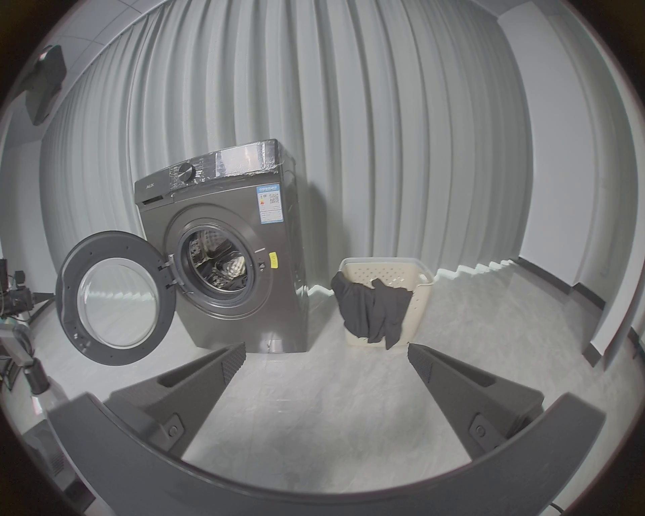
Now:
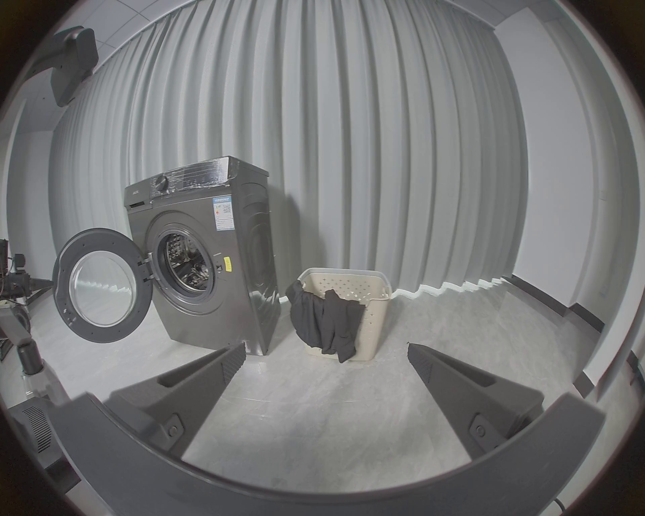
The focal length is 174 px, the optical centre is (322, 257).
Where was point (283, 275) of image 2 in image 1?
[309, 267]
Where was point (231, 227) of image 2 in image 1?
[279, 219]
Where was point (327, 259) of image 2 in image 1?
[351, 249]
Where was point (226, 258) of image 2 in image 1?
[271, 254]
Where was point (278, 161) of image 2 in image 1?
[300, 149]
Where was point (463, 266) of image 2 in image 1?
[477, 249]
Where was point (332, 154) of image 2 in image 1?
[356, 142]
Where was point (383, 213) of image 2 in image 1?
[405, 200]
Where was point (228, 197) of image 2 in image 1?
[275, 185]
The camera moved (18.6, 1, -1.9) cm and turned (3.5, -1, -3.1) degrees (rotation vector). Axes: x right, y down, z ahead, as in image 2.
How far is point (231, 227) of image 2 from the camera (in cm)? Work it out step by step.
Same point in image 1: (279, 219)
Lens distortion: too large to triangulate
Depth ≈ 53.4 cm
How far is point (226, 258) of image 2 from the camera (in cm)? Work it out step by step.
Same point in image 1: (271, 254)
Lens distortion: too large to triangulate
Depth ≈ 57.0 cm
